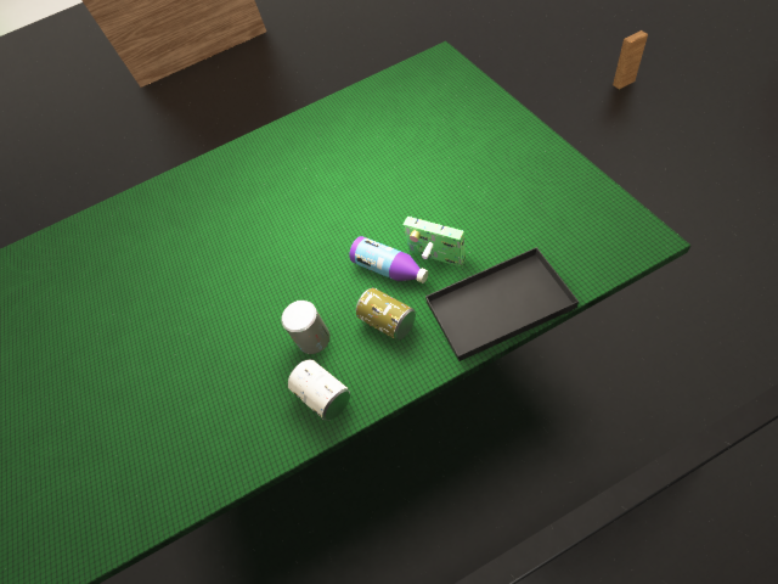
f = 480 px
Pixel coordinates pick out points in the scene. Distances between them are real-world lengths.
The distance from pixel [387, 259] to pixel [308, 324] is 235 mm.
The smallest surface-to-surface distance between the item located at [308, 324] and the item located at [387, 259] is 163 mm.
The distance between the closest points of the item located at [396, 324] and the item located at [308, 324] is 70 mm.
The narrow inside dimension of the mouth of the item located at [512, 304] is 154 mm.
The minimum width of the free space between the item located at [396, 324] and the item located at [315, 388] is 131 mm.
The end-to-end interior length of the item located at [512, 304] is 266 mm.
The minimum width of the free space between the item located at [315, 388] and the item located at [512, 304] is 223 mm.
